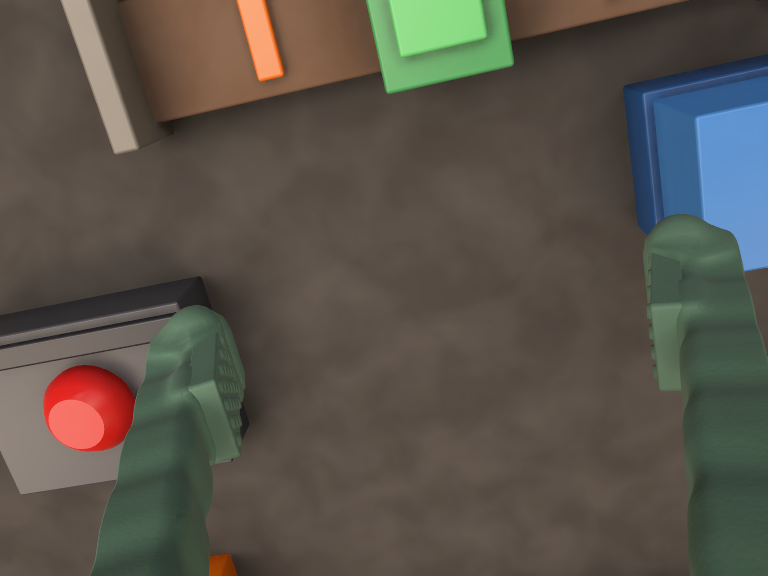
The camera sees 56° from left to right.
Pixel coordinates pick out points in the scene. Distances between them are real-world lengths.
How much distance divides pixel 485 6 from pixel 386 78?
5.9 centimetres

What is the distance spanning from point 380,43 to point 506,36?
0.062 m

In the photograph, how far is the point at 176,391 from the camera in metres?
0.139

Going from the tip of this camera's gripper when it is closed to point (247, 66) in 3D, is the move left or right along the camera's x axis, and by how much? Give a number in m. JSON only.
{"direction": "left", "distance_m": 0.091}

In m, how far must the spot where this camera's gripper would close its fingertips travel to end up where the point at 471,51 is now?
0.224

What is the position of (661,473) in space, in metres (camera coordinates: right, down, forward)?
(0.202, 0.135, 0.525)

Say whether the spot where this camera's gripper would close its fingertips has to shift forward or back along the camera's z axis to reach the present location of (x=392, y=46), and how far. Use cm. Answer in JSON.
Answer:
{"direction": "forward", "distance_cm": 18.7}

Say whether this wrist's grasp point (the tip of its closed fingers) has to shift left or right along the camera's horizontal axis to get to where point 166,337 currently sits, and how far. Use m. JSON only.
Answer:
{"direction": "left", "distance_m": 0.061}

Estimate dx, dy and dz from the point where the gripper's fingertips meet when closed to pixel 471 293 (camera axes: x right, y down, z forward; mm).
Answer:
(47, -1, 313)

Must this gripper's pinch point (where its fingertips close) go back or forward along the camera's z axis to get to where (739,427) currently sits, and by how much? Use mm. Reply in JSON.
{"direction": "back", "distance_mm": 81}

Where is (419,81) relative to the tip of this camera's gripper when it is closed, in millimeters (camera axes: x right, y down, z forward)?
(6, -109, 192)

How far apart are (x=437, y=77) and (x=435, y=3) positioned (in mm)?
35

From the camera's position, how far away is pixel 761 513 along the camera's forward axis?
0.256ft

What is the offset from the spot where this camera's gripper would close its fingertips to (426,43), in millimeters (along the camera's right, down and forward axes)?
(9, -124, 179)

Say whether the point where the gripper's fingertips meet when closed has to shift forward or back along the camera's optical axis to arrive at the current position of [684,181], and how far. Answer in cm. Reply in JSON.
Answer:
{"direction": "forward", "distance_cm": 18.8}

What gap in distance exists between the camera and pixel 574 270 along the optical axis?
0.476m

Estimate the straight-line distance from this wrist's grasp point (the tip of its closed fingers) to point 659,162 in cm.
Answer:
27.8

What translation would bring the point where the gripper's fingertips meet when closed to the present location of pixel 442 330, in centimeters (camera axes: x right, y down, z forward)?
(2.8, 2.5, 32.4)

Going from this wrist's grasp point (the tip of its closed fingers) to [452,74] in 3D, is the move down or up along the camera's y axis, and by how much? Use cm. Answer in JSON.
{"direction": "up", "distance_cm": 11.2}

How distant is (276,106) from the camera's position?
452 millimetres
